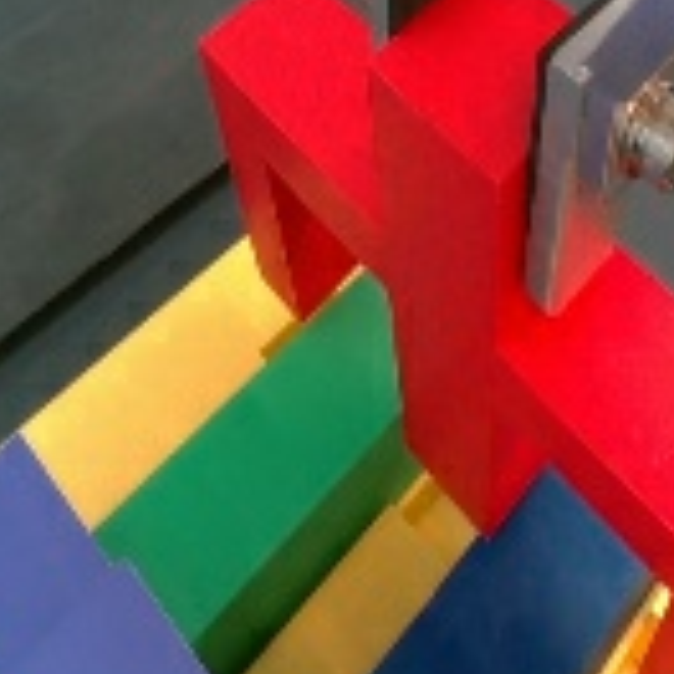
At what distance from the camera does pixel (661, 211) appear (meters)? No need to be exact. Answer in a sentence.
Relative to the camera, pixel (661, 211) sits at a depth of 0.37 m.
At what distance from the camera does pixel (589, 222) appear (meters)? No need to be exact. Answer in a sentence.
From the viewpoint of this photo, pixel (589, 222) is 0.13 m away.
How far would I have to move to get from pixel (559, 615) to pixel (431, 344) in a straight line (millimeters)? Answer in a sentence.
Pixel (559, 615) and pixel (431, 344) sit about 68 mm from each other.
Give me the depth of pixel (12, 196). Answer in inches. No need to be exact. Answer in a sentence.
Along the camera's viewing axis, pixel (12, 196) is 14 in out.
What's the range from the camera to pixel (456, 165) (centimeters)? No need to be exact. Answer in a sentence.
Measured from the camera, pixel (456, 165) is 12 cm away.
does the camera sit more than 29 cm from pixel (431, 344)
no
